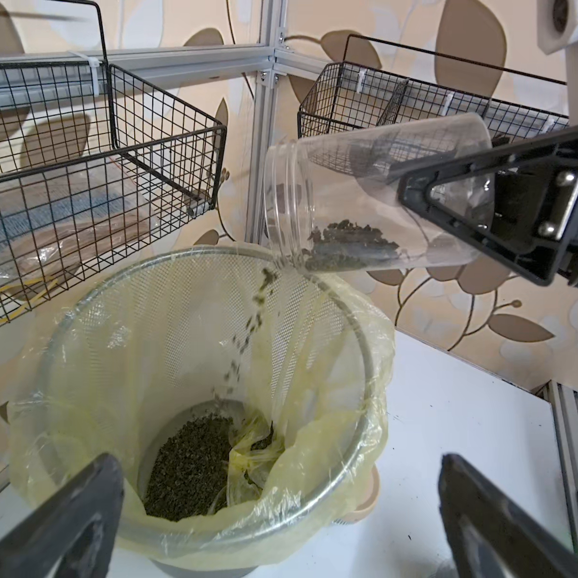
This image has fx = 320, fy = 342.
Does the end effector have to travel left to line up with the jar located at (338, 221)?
No.

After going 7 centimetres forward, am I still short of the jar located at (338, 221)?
Yes.

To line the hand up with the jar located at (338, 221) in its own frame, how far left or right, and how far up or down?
3.5 centimetres to the right, 3.3 centimetres up.

